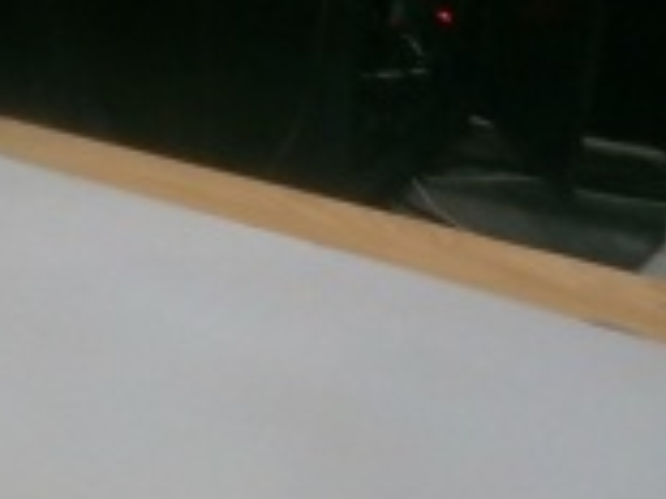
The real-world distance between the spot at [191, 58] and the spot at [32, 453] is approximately 1.41 m.
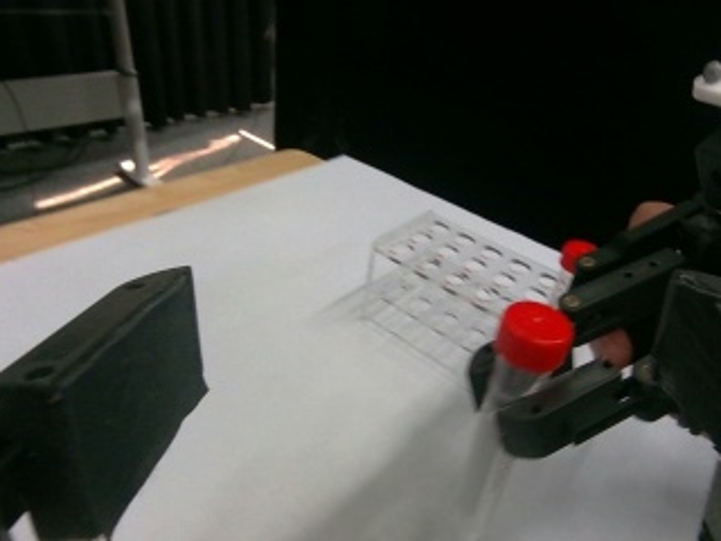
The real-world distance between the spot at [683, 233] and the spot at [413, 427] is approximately 0.20 m.
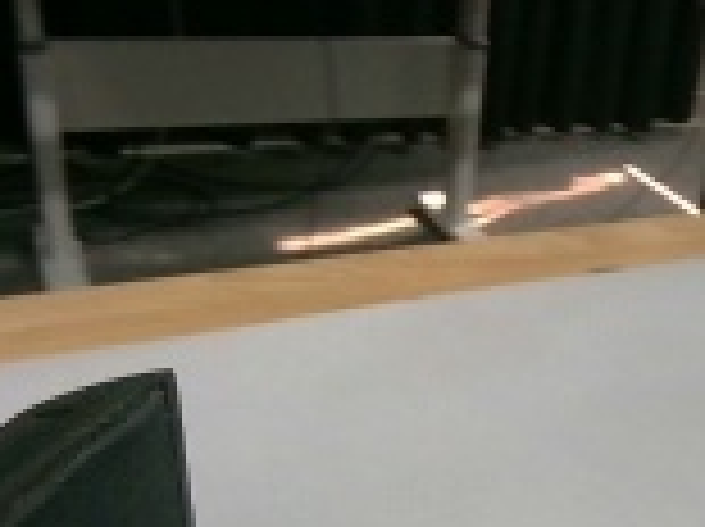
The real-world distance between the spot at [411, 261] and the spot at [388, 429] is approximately 0.20 m.
